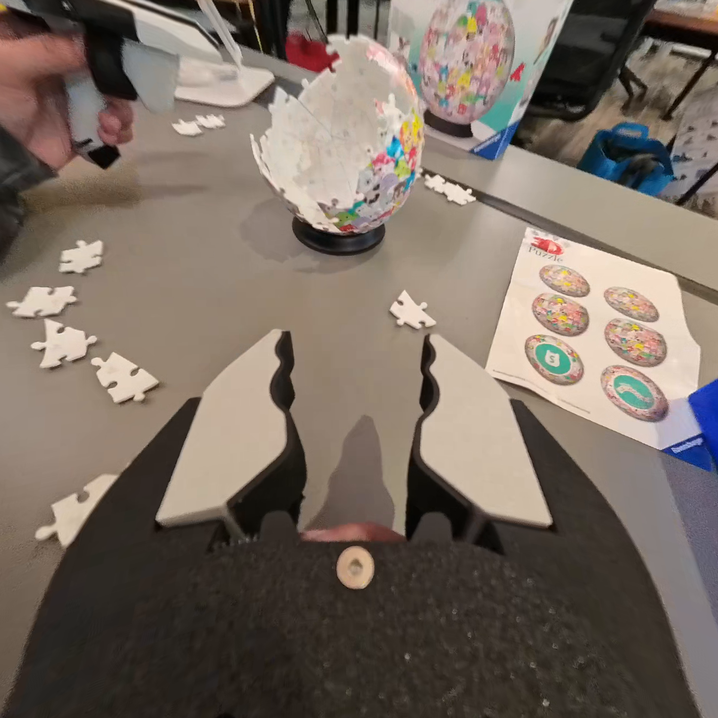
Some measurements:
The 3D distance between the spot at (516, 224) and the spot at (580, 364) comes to 179 mm.
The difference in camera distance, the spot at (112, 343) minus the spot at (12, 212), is -45 mm.
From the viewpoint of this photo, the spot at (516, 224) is 328 mm away.
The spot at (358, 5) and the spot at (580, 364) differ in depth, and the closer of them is the spot at (580, 364).
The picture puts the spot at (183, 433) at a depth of 77 mm.
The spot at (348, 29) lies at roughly 2146 mm from the camera.
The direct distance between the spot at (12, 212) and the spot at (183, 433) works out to 331 mm.
